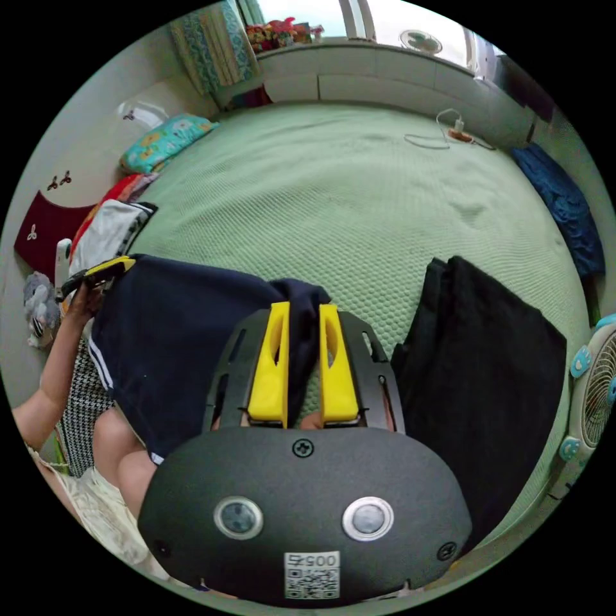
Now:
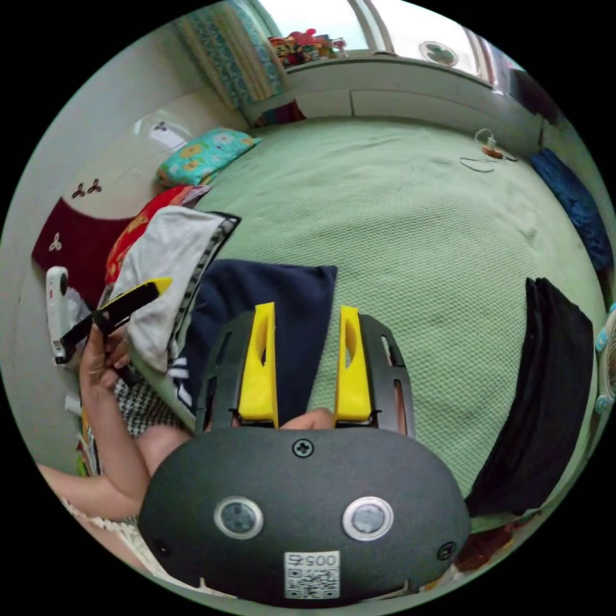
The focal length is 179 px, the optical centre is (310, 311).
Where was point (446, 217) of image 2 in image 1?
[329, 189]
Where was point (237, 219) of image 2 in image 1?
[153, 209]
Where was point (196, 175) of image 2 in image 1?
[148, 163]
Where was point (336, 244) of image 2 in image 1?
[202, 229]
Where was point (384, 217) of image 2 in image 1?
[254, 196]
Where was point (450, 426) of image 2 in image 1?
hidden
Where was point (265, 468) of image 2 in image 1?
on the gripper
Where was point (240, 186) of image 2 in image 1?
[175, 174]
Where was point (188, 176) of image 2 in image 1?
[142, 165]
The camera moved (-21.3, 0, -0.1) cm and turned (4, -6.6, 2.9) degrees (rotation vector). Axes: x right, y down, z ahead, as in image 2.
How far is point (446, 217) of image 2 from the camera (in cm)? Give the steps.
Same point in image 1: (329, 189)
Lens distortion: too large to triangulate
Depth ≈ 26.0 cm
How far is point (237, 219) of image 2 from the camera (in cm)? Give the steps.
Same point in image 1: (153, 209)
Lens distortion: too large to triangulate
Depth ≈ 39.4 cm
